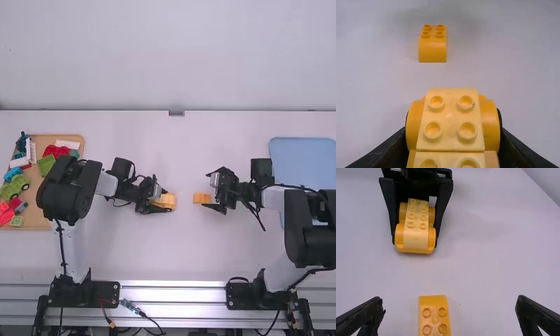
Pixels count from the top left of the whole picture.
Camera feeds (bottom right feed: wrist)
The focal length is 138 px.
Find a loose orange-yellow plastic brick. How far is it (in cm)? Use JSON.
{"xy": [434, 315], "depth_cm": 14.3}
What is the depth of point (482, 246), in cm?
24.3
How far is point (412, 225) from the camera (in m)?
0.185
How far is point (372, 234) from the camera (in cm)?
21.4
